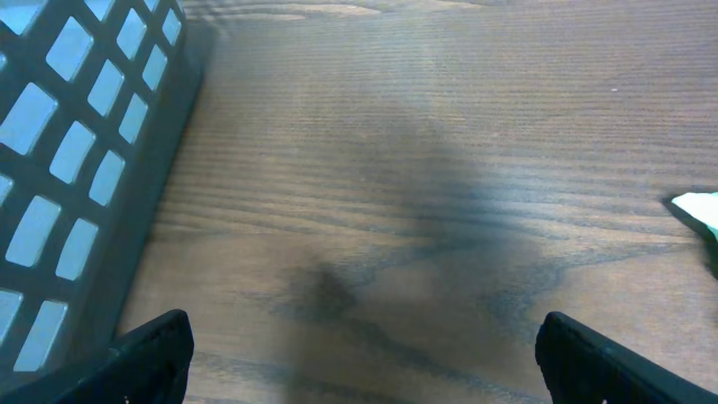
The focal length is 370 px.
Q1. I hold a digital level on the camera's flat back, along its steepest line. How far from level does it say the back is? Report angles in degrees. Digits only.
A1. 27

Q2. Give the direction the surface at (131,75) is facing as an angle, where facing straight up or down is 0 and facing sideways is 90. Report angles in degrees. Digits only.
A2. 83

